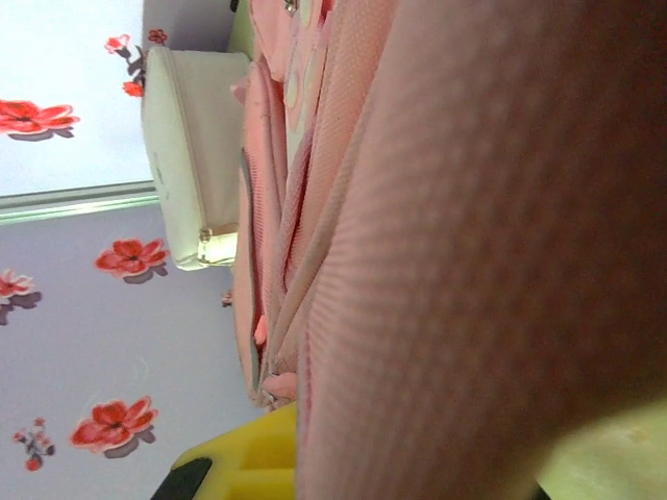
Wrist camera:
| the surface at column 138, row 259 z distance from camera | 71.9 centimetres |
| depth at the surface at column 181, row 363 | 69.2 centimetres |
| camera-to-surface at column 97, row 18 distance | 41.6 centimetres |
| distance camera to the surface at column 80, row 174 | 65.7 centimetres |
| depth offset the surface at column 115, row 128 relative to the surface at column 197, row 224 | 18.1 centimetres |
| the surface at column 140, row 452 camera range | 62.6 centimetres |
